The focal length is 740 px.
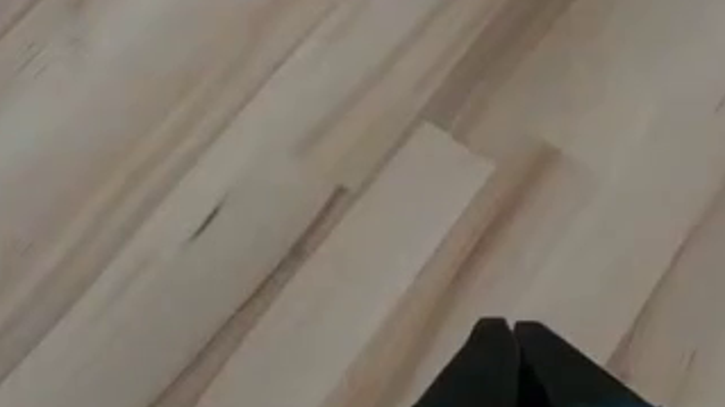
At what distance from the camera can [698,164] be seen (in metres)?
0.341

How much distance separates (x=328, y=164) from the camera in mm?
348

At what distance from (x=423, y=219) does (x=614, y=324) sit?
3.90 inches

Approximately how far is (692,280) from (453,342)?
0.115 metres

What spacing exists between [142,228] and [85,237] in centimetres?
2.5

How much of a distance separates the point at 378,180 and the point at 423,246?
0.038 metres

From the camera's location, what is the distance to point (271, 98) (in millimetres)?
359

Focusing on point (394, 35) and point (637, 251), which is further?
point (394, 35)

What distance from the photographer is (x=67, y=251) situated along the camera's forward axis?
34.0 cm

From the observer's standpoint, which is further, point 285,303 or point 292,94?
point 292,94

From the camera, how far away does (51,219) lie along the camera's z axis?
0.345 meters

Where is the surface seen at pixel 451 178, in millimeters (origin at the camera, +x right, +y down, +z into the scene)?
(42, -12, 344)

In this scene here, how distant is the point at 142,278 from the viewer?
335mm

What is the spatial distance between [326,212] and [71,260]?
0.368 feet

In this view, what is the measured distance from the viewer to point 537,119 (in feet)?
1.153

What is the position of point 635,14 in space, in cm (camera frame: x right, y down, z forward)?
(14.0, -9.7, 36.7)

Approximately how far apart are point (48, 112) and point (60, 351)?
111 millimetres

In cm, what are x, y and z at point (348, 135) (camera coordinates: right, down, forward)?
(-0.5, -3.2, 35.2)

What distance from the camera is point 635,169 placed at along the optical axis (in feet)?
1.122

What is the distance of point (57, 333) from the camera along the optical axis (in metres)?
0.329

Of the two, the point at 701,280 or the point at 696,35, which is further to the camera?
the point at 696,35
